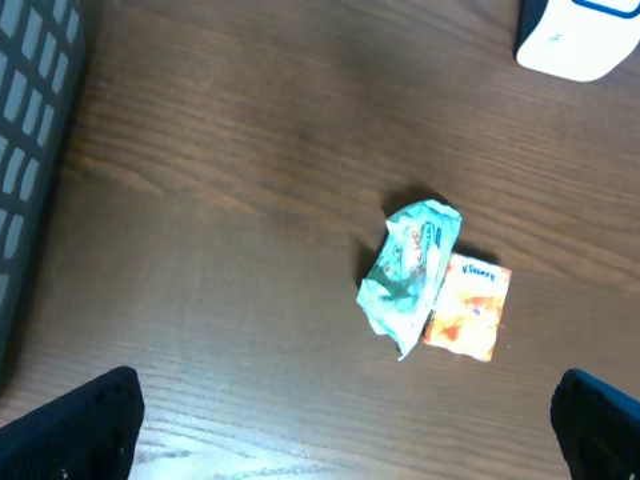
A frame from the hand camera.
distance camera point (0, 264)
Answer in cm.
26.4

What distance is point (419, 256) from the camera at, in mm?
320

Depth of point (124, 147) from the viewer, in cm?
34.3

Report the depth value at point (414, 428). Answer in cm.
34.3

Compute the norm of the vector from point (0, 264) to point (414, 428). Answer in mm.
307

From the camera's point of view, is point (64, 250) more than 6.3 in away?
yes

